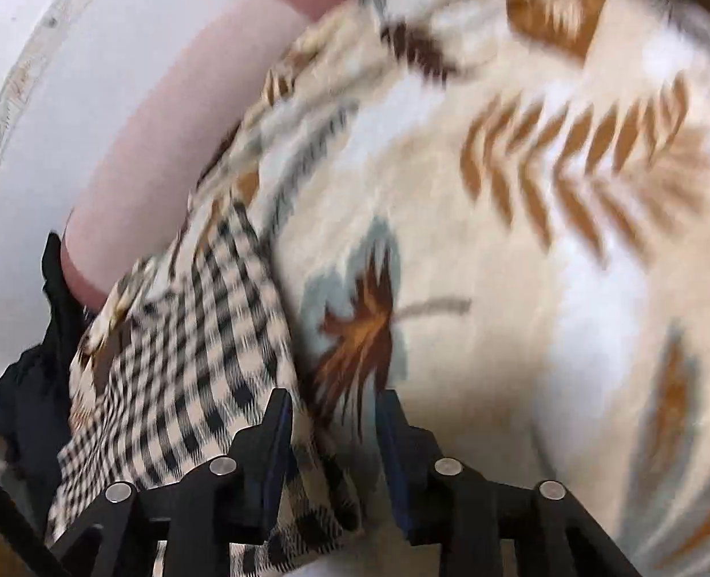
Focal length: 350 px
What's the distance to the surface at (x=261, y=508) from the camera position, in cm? It's roughly 6.4 cm from the lens.
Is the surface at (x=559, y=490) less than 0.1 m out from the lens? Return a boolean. true
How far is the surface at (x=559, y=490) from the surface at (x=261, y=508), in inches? roughly 2.8 in
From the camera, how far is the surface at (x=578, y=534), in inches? It's roughly 2.0 in from the lens.
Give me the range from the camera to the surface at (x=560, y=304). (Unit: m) Looks like 0.130 m.
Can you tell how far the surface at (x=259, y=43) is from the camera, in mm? Somewhere near 468 mm.
